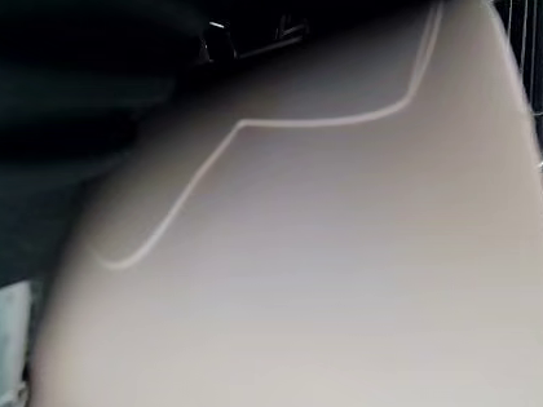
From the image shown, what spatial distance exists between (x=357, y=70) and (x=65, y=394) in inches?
2.88

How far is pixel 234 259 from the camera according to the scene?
6.3 centimetres

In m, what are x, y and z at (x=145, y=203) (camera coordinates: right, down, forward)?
(-0.021, 0.000, 0.069)

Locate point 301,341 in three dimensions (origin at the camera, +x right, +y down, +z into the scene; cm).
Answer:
(0.4, 2.0, 5.9)

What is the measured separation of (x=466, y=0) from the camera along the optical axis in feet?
0.20

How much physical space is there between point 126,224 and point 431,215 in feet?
0.16

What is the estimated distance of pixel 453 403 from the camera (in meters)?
0.05

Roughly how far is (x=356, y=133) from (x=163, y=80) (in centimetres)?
3.0

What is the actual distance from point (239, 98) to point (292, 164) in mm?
15

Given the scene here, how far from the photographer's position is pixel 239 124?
0.218ft

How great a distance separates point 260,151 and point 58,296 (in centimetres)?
4.2

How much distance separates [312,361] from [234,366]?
0.01m

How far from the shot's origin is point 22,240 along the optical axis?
2.46 inches

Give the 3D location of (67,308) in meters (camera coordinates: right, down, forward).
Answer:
(-0.034, 0.018, 0.071)

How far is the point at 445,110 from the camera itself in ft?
0.20

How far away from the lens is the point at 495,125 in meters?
0.06

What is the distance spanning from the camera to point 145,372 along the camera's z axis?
2.61 inches

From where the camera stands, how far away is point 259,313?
0.06 metres
